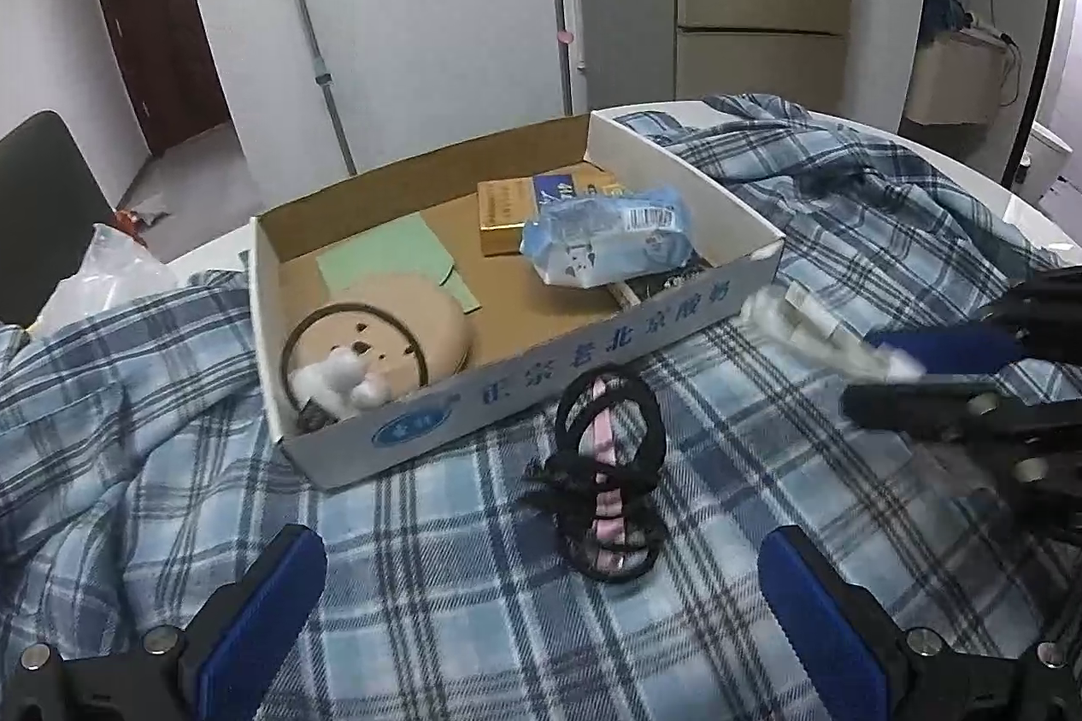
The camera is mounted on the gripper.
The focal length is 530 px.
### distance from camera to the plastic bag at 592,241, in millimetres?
around 235 millimetres

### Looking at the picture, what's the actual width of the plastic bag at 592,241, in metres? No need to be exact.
around 0.04 metres

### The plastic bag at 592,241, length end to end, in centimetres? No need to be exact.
around 8 centimetres

